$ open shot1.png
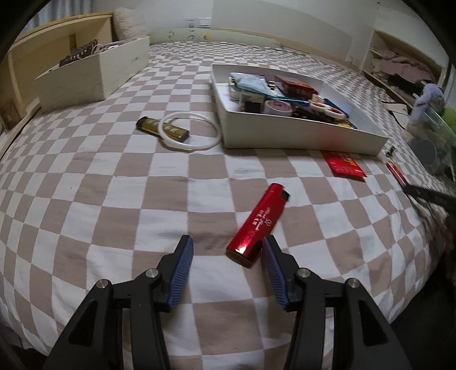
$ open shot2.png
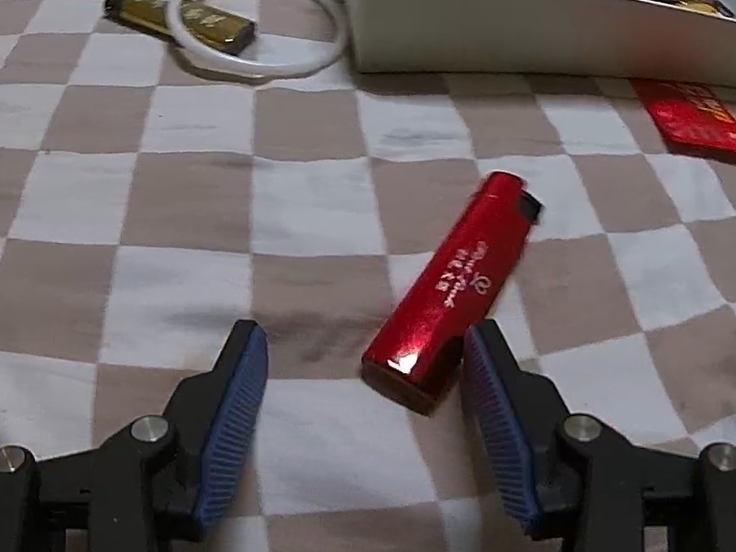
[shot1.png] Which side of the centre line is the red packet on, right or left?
right
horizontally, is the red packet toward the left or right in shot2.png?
right
